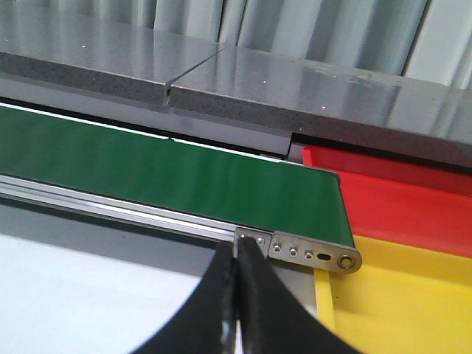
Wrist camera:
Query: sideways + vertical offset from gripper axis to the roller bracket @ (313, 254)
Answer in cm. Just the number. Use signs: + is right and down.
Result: (+6.7, +11.4)
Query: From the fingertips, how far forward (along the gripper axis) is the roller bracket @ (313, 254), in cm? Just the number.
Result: 17.9
